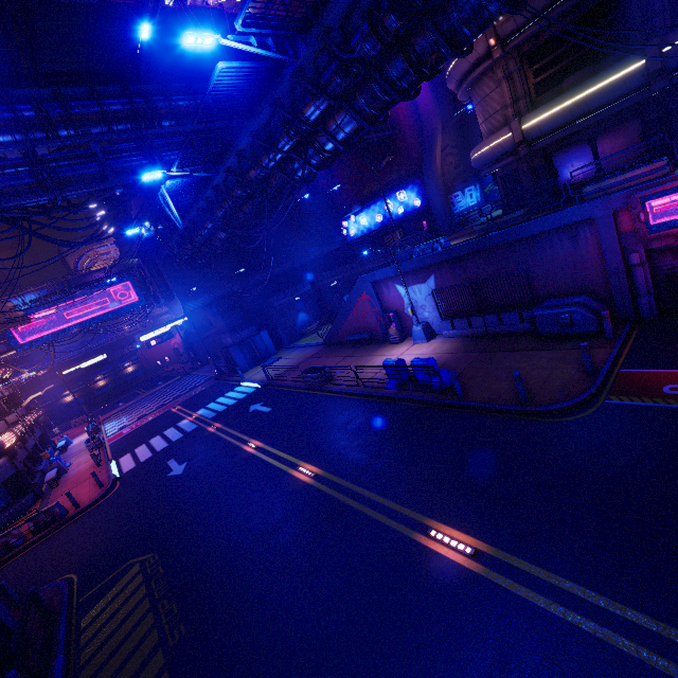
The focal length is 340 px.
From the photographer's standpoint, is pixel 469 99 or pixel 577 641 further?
pixel 469 99

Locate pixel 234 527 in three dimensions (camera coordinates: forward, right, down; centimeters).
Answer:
(1130, -348, 627)

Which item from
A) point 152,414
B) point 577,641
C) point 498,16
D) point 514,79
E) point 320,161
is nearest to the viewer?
point 577,641

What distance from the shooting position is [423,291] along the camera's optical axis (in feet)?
63.7

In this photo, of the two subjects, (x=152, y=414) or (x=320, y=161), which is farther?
(x=152, y=414)

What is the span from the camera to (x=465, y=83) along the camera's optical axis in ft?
60.4

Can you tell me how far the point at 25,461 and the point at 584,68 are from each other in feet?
138

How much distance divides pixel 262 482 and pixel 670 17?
23512 millimetres

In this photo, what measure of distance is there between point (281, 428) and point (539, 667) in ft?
44.3

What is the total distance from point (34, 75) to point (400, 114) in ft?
82.5

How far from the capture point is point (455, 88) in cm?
1997

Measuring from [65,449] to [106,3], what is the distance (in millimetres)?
34821

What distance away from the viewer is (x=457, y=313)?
18.5 m

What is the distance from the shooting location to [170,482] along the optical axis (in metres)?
16.7

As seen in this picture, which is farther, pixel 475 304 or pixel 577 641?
pixel 475 304

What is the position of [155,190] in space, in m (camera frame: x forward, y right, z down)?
(19.69, -10.67, -8.64)

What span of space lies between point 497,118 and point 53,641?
27773mm

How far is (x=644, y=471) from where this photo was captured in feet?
23.9

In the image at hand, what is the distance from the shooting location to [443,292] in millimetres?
18484

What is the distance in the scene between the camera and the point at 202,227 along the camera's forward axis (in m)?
21.6

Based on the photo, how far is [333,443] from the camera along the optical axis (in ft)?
45.0

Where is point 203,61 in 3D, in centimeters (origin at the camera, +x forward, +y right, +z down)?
(1884, -751, -1540)

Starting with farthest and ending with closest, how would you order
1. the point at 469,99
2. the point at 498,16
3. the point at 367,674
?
the point at 469,99 → the point at 498,16 → the point at 367,674
